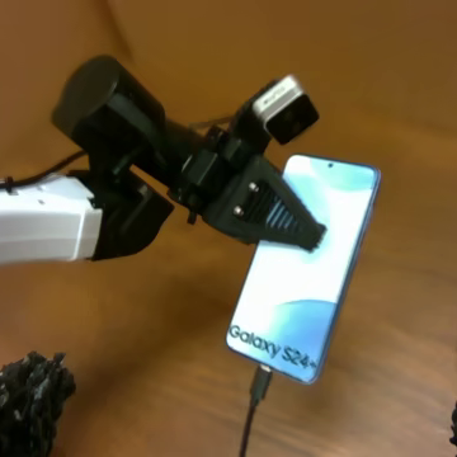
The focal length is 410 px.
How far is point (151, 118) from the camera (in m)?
0.32
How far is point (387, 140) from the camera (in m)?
0.73
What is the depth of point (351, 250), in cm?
27.2
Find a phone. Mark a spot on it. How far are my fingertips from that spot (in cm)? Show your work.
Where the fingertips would meet: pixel (264, 377), depth ~ 9.5 cm
Phone: pixel (296, 284), depth ~ 28.5 cm
Forward = object depth - fingertip depth = 28.5 - 9.5 = 19.0 cm
Right of the fingertips ~ 2.2 cm
Down from the fingertips ~ 0.5 cm
Total distance = sqrt(forward**2 + right**2 + down**2) = sqrt(19.0**2 + 2.2**2 + 0.5**2) = 19.1 cm
